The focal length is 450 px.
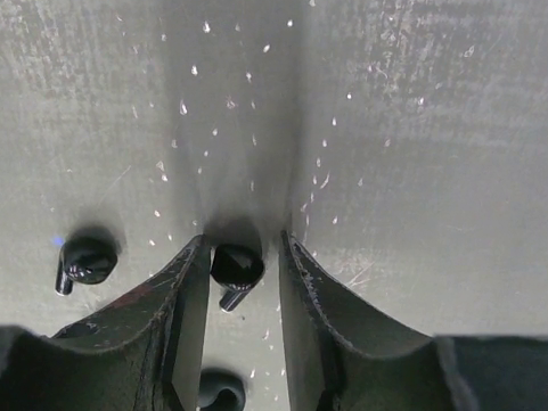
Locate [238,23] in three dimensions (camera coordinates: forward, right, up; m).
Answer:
(0.111, -0.009, 0.046)

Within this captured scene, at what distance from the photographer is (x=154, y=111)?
125 mm

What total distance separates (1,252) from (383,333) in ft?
0.460

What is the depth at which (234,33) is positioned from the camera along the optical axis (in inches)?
4.43

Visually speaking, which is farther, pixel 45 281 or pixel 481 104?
pixel 45 281

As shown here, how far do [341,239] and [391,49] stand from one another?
0.063 m

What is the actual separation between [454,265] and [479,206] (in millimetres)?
25

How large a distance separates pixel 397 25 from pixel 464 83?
0.083 ft

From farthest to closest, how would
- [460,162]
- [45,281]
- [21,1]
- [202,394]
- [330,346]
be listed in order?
[202,394]
[45,281]
[460,162]
[21,1]
[330,346]

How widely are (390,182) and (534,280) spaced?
6.9 cm

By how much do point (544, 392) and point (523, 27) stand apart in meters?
0.107

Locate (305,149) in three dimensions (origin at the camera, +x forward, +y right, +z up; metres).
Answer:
(0.131, 0.009, 0.017)

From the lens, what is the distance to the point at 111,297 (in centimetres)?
16.7

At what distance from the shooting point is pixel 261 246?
15.3 centimetres

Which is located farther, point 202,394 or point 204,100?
point 202,394

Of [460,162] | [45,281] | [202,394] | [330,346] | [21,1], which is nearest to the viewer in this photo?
[330,346]

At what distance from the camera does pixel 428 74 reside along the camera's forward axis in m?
0.119

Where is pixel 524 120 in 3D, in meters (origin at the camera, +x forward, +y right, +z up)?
(0.126, 0.070, 0.024)

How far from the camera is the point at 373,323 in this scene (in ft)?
0.264

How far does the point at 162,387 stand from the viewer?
0.221 ft

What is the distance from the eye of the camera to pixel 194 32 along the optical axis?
0.369 ft

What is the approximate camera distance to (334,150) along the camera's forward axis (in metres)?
0.132
